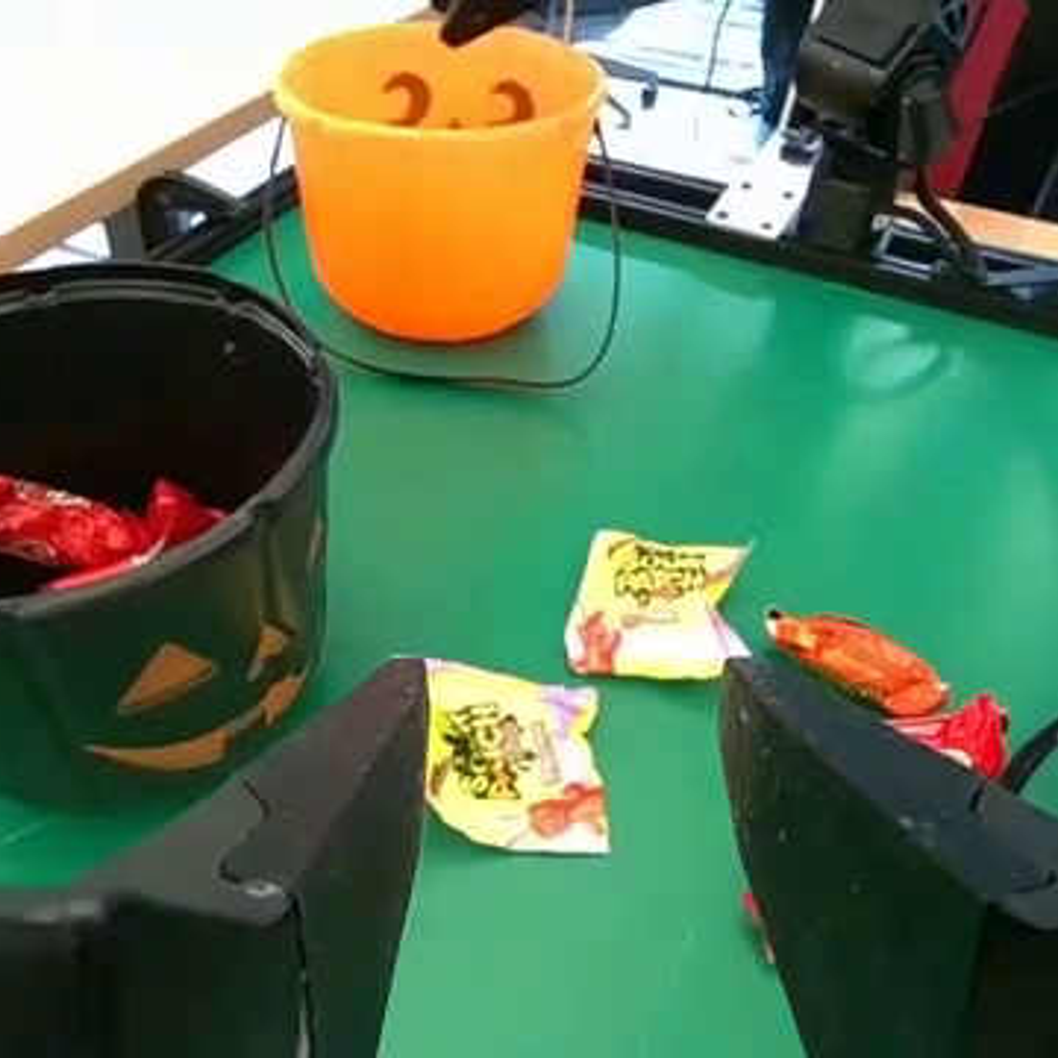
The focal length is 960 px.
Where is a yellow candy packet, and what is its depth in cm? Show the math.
Location: (515, 783)
Edge pixels: (517, 680), (517, 850)
Span in the image = 850 − 680 = 170 px
Physical span ≈ 6.1 cm
Depth = focal length × physical span / span in the image = 960 × 6.1 / 170 = 34.4 cm
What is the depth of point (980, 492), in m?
0.47
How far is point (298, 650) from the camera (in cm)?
32.4
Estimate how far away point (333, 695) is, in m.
0.38
